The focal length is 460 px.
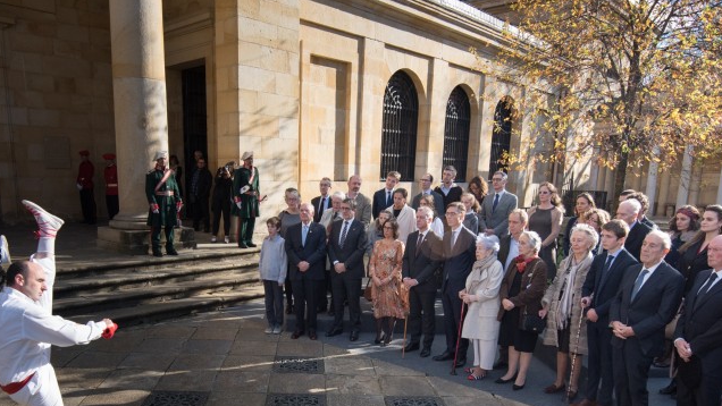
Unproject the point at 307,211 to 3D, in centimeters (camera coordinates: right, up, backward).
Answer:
(-76, -13, -637)

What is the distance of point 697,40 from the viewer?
9.19 metres

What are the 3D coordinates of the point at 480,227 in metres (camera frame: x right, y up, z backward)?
(1.99, -0.42, -7.61)

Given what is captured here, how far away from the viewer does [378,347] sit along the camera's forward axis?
20.3ft

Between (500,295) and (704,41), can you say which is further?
(704,41)

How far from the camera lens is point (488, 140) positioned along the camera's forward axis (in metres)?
16.6

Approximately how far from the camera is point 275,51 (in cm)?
1009

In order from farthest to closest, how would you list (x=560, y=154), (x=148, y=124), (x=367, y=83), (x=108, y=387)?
(x=560, y=154) > (x=367, y=83) > (x=148, y=124) > (x=108, y=387)

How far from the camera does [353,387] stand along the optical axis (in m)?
4.96

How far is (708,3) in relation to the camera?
917 centimetres

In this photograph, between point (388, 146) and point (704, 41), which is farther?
point (388, 146)

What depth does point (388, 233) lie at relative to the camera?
613 cm

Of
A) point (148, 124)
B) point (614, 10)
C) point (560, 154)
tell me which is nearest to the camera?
point (148, 124)

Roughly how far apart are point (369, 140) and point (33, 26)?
8.61m

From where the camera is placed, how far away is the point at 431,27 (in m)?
13.9

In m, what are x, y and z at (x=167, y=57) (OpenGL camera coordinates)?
(-4.89, 3.66, -11.66)

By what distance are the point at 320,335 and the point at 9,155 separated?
9.35 m

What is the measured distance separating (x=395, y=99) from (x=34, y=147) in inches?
379

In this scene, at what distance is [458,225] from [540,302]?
1.37 metres

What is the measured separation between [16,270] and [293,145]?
792 cm

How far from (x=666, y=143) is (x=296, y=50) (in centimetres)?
859

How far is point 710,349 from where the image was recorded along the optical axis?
3547 mm

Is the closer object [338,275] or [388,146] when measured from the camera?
[338,275]
